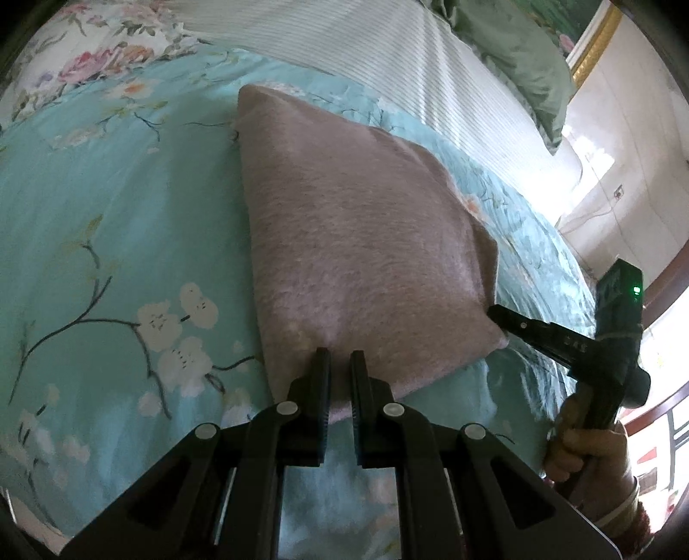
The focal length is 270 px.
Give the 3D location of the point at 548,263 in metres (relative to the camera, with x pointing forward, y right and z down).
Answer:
(0.445, 0.455, -0.056)

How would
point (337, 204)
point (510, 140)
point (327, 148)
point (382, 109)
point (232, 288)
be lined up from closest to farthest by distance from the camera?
point (232, 288) → point (337, 204) → point (327, 148) → point (382, 109) → point (510, 140)

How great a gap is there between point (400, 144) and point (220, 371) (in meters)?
0.300

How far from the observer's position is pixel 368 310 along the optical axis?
139 mm

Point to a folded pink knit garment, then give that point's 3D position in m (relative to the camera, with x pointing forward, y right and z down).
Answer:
[362,241], at (0.156, 0.014, -0.028)

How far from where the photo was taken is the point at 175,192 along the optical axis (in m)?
0.156

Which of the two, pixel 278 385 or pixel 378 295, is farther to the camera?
pixel 378 295

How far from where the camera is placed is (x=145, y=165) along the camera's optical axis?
0.515 feet

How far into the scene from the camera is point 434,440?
62 mm

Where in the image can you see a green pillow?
(517, 60)

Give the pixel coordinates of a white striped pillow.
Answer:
(409, 65)

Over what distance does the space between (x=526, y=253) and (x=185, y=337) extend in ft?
1.747

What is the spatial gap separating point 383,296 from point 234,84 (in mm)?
390

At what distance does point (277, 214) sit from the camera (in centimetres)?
14.1

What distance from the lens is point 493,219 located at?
1.407 feet

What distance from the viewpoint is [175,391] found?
9.4cm

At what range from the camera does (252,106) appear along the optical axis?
200 mm

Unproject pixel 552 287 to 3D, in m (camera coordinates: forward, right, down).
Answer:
(0.373, 0.392, -0.003)

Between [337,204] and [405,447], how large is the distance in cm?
14.0
